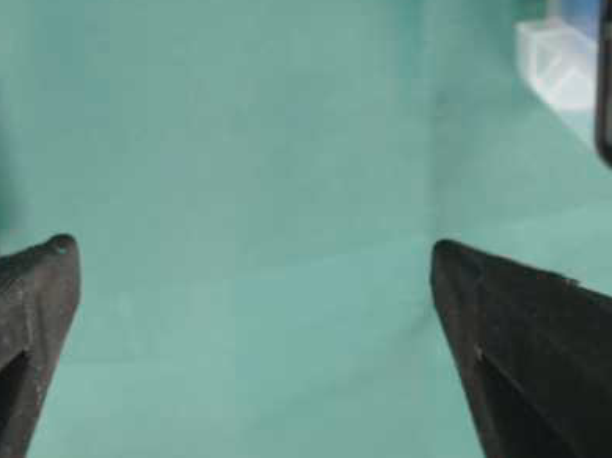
Depth reading at the case at (575, 65), in cm? A rough figure will do. Write numbers in words.
Thirty-six centimetres.
Depth reading at the surface at (480, 36), in cm? A rough figure will do. Write numbers in words.
Forty centimetres.
Depth reading at the surface at (79, 8), in cm? A rough figure will do. Write numbers in words.
Thirty-six centimetres.
Depth reading at the surface at (460, 416), in cm? A rough figure will do. Write numbers in words.
Forty-nine centimetres.
Depth reading at the surface at (280, 8), in cm? A rough figure will do. Write numbers in words.
Thirty-eight centimetres.
Depth reading at the surface at (532, 135), in cm? A rough figure will do. Write numbers in words.
Forty-three centimetres.
How far is the case at (575, 65) from the surface at (460, 416), in cm? A rough figure will do. Write numbers in words.
Twenty centimetres.
